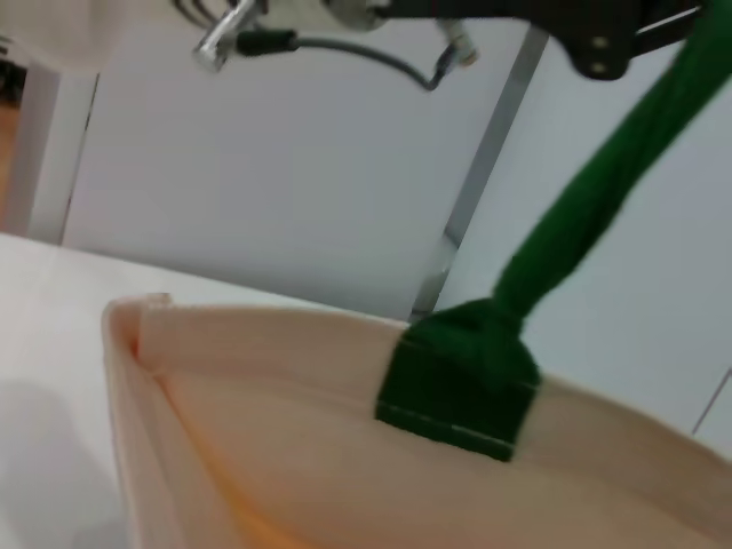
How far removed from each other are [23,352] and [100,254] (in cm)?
22.8

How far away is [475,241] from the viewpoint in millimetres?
820

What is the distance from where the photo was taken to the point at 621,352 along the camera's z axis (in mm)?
547

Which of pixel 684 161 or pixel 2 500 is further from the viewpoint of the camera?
pixel 684 161

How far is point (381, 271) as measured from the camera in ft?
2.71

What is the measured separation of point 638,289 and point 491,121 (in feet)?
1.04

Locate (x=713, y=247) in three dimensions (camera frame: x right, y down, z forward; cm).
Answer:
(23.8, -2.0, 49.0)

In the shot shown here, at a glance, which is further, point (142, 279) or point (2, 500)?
point (142, 279)

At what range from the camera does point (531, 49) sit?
76.8 centimetres

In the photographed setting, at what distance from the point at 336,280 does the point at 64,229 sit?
0.29m

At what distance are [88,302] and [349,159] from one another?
1.006 ft

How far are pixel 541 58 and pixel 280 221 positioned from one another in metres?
0.34

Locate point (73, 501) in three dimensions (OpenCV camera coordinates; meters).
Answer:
(-0.165, 0.124, 0.384)

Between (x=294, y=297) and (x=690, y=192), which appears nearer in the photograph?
(x=690, y=192)

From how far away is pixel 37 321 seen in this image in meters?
0.53

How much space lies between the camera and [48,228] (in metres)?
0.67

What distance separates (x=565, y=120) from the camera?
2.329ft

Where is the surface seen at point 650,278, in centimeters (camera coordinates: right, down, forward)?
(21.3, 0.2, 53.7)

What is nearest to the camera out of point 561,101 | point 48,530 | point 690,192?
point 48,530

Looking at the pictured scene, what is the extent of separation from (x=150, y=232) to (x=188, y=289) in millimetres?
79

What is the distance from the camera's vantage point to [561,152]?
705mm

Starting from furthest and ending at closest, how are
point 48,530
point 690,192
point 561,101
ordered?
point 561,101, point 690,192, point 48,530

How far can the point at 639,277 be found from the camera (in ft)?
1.79
